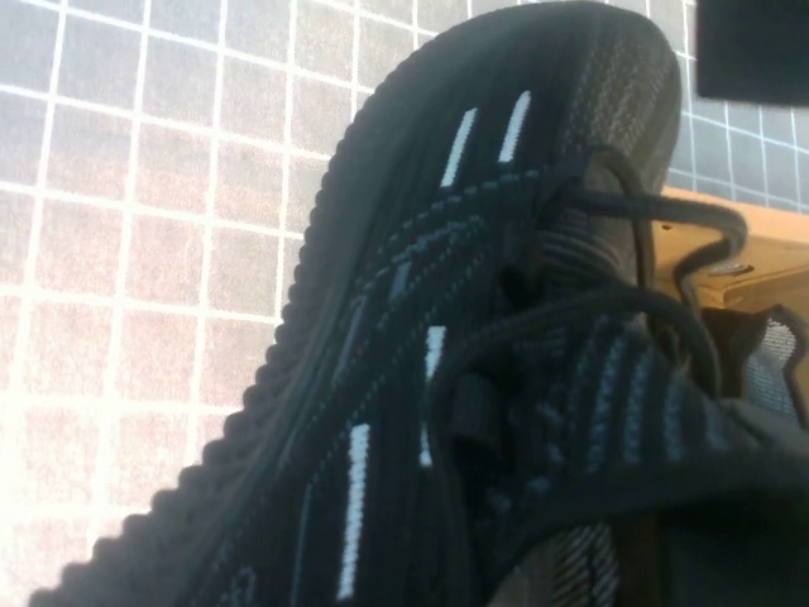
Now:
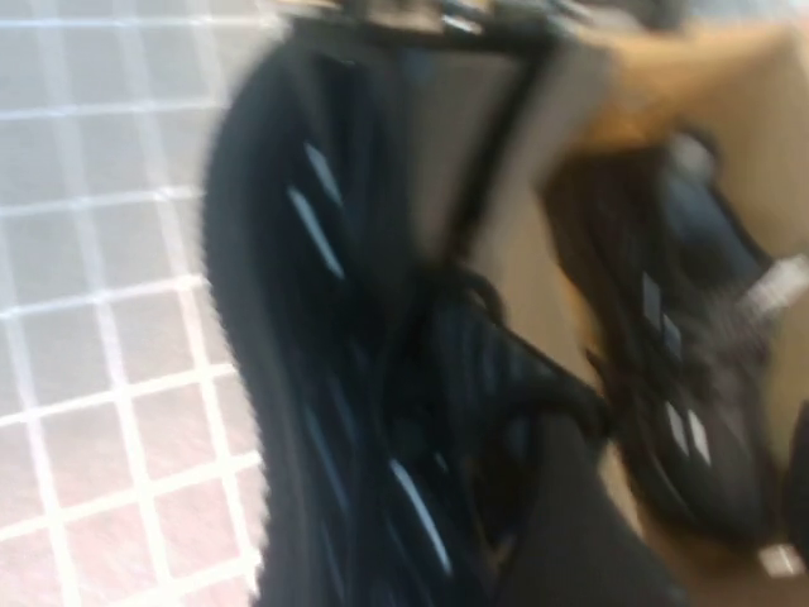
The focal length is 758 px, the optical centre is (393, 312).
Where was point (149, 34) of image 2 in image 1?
[313, 91]
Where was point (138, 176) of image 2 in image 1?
[265, 211]
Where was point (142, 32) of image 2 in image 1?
[307, 87]
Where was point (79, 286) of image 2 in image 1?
[182, 294]
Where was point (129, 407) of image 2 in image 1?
[191, 421]
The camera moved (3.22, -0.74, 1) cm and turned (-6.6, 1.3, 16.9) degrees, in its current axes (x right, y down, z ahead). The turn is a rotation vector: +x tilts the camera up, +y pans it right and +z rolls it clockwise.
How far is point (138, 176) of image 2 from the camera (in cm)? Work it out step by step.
Match in image 1: (265, 211)
Lens distortion: small
Corrected for the turn = (265, 211) rotated by (6.6, -1.3, -16.9) degrees = (207, 167)
Parallax in x = 207 − 138 = 69 px
Pixels from centre = 207 − 393 = -186 px
Depth = (focal length × move right − pixels from centre × move ahead) ÷ parallax = (758 × 3.22 − (-186) × 1) ÷ 69 = (2440.76 − (-186)) ÷ 69 = 2626.76 ÷ 69 = 38.1 cm
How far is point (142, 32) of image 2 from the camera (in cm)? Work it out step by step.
Match in image 1: (307, 87)
Lens distortion: small
Corrected for the turn = (307, 87) rotated by (6.6, -1.3, -16.9) degrees = (208, 28)
Parallax in x = 208 − 142 = 66 px
Pixels from centre = 208 − 393 = -185 px
Depth = (focal length × move right − pixels from centre × move ahead) ÷ parallax = (758 × 3.22 − (-185) × 1) ÷ 66 = (2440.76 − (-185)) ÷ 66 = 2625.76 ÷ 66 = 39.8 cm
